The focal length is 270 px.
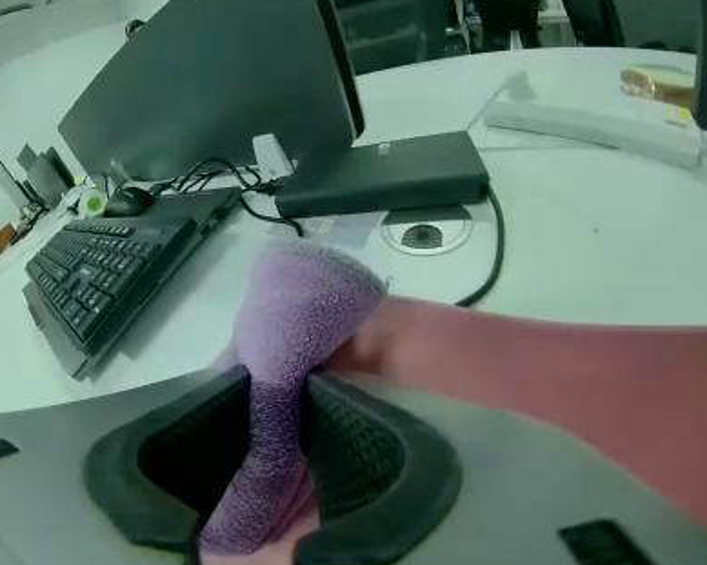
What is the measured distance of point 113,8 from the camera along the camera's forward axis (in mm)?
1725

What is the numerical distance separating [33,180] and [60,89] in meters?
2.780

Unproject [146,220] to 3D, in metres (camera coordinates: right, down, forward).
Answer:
(-0.213, -0.059, 0.228)

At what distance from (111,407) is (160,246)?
0.168 meters

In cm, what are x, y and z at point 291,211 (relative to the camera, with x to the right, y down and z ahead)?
(-5.6, -6.5, 24.3)

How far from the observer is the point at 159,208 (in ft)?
0.972

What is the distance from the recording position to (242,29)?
0.188 metres

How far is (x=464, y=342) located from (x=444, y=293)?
0.113ft

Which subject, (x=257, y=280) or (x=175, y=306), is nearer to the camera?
(x=257, y=280)

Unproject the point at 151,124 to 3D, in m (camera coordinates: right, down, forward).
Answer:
(-0.313, -0.248, 0.311)

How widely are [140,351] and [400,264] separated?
0.207 meters

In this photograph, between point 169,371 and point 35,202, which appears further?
point 35,202

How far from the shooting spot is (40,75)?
1.298 m

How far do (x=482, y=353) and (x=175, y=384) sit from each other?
13.1 centimetres

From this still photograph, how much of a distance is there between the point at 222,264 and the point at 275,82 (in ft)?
0.659

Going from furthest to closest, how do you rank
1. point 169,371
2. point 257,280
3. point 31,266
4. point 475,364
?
point 31,266 > point 169,371 > point 475,364 > point 257,280

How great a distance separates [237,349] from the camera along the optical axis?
0.320ft

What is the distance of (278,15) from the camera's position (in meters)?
0.175

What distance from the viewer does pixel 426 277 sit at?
0.177 metres

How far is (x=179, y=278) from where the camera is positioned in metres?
0.226

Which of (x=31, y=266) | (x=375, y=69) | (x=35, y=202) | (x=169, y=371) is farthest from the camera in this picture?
(x=35, y=202)

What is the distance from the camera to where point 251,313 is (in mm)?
98

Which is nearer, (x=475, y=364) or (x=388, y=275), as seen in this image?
(x=475, y=364)
